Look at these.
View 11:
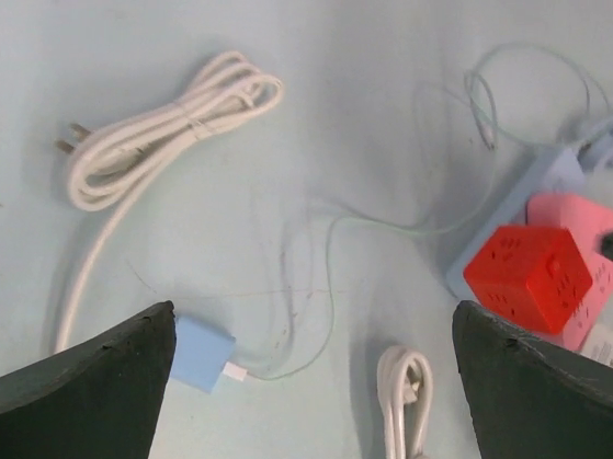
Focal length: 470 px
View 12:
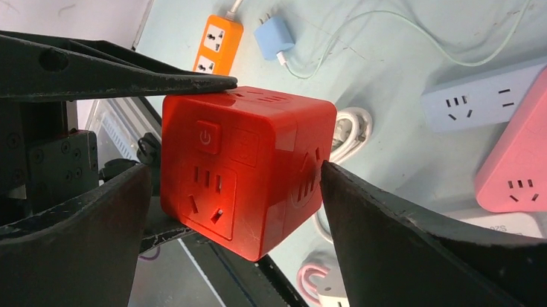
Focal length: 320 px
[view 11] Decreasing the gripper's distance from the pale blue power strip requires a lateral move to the right.
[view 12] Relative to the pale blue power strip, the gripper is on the left.
